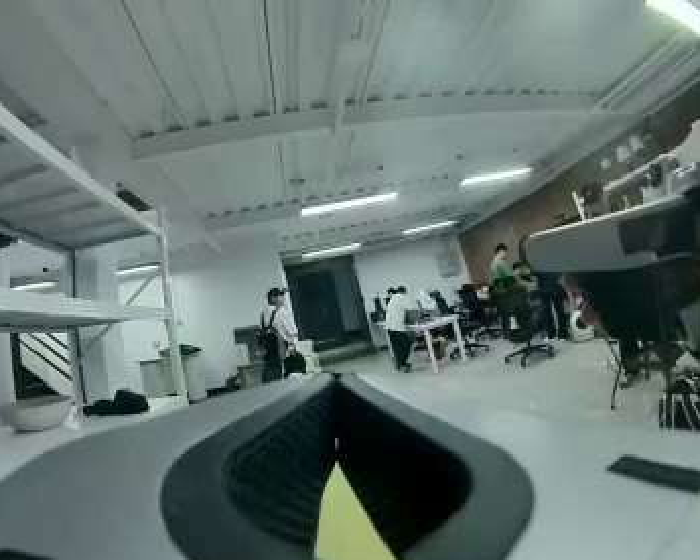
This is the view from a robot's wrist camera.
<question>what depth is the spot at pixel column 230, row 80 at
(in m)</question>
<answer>1.68</answer>
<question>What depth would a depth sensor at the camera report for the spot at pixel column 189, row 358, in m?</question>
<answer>4.43</answer>
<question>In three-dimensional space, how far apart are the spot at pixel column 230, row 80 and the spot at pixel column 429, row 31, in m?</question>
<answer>1.41</answer>
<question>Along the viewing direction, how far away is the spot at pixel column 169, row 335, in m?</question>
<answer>1.37</answer>
